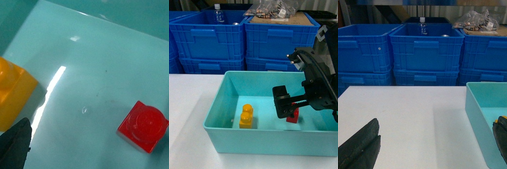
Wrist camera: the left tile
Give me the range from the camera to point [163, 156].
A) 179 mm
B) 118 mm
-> A
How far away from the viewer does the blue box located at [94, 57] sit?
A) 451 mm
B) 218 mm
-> B
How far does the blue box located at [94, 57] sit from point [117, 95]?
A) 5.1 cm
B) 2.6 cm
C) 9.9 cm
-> A
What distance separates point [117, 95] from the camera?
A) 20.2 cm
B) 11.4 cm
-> A
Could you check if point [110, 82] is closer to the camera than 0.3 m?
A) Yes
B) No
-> A
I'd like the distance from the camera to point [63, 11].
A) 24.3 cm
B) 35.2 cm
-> A
